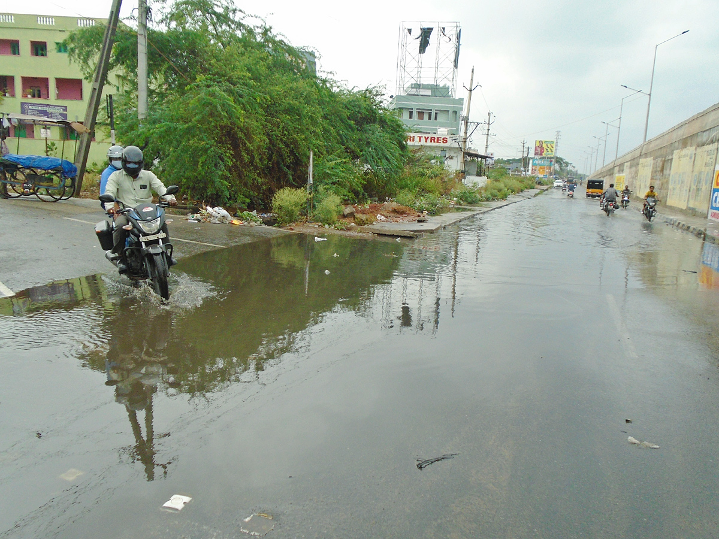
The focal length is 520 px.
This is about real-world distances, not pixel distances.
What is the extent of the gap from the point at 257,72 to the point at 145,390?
599 inches

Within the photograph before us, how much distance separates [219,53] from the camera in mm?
17359

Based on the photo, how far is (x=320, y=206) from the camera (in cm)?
1585

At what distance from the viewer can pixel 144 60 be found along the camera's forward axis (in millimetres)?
16547

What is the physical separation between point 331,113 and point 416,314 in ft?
54.3

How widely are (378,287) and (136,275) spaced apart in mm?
3504

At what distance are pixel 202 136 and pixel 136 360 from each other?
37.7ft

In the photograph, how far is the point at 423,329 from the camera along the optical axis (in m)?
6.03

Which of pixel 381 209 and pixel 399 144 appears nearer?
pixel 381 209

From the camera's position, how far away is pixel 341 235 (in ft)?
46.7

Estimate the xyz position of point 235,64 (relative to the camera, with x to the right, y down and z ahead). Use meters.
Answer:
(-3.96, -6.51, 16.48)

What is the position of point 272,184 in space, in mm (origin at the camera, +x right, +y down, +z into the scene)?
(-2994, -2952, 17906)

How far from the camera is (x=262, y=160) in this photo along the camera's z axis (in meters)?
17.1

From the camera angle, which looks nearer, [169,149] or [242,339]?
[242,339]

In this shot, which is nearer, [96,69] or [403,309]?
[403,309]

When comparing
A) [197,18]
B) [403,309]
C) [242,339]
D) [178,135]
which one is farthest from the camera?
[197,18]

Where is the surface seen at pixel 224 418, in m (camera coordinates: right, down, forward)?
(-0.95, 1.05, 3.64)

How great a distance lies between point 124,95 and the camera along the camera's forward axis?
18.9 metres

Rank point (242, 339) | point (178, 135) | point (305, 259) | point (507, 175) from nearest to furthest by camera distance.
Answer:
point (242, 339) → point (305, 259) → point (178, 135) → point (507, 175)

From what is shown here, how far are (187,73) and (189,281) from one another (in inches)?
523

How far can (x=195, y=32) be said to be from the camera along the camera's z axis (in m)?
17.5

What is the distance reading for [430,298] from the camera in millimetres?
7578

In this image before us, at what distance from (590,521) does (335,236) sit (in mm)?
11686
